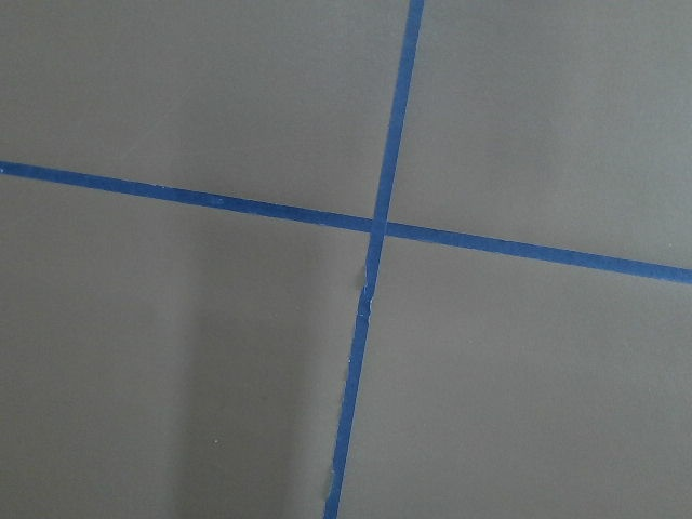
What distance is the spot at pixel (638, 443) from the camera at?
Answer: 36.1 centimetres.
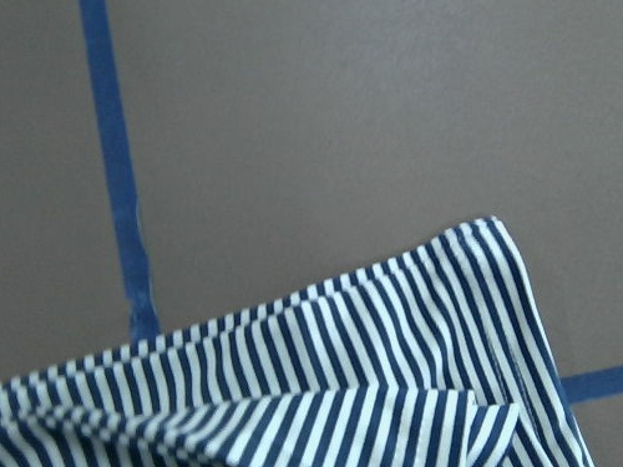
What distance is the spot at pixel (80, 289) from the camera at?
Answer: 20.4 centimetres.
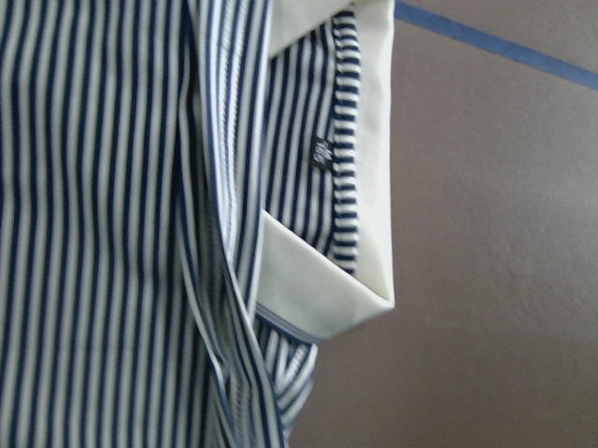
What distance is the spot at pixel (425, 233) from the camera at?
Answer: 23.1 centimetres.
